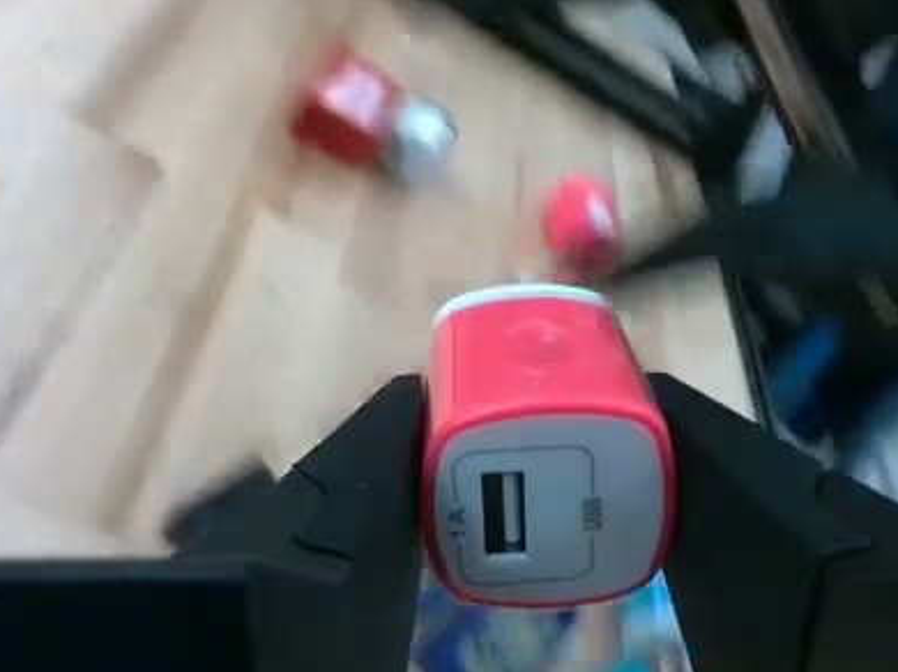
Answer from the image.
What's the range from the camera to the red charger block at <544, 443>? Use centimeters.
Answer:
Approximately 8.1 centimeters
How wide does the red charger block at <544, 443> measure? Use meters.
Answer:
Approximately 0.027 meters
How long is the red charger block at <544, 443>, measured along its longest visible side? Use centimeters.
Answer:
Approximately 4.4 centimeters
